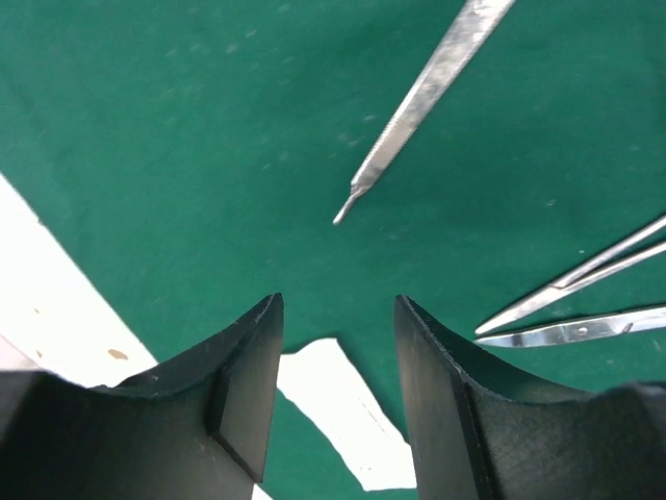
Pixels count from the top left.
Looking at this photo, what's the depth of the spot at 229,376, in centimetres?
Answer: 8.0 cm
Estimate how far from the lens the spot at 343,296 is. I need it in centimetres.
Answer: 21.0 cm
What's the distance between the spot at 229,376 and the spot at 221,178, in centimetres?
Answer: 13.3 cm
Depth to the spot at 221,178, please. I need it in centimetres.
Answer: 19.3 cm
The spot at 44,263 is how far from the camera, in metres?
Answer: 0.256 m
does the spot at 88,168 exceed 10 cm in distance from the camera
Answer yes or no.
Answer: Yes
